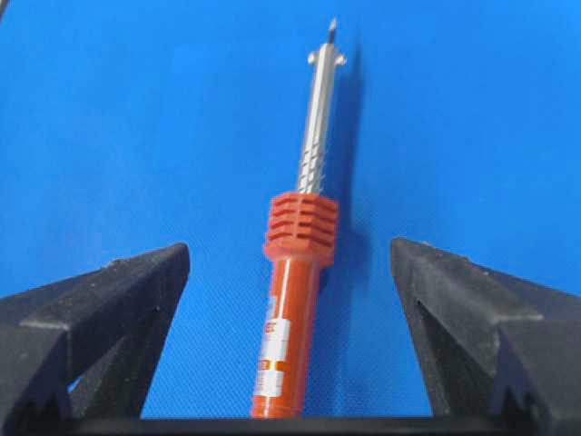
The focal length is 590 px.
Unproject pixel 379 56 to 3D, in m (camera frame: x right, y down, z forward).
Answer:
(0.041, -0.075, 0.261)

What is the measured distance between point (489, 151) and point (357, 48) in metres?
0.079

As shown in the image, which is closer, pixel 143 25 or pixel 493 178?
pixel 493 178

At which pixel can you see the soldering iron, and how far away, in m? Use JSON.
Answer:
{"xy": [299, 273], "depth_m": 0.205}

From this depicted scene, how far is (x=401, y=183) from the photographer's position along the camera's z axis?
0.230 metres

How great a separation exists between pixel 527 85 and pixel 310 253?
115 millimetres

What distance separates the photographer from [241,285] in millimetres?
227

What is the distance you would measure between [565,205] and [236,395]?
136mm

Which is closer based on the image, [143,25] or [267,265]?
[267,265]

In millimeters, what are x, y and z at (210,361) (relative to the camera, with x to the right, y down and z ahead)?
(-28, 49, 216)

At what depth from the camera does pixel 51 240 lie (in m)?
0.261

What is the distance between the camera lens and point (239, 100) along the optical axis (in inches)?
10.63

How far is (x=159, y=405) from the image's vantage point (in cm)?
21.7

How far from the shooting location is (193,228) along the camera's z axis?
24.4cm

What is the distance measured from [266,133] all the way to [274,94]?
0.021m

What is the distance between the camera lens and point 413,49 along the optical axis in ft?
0.847

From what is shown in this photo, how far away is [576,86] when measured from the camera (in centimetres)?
23.2
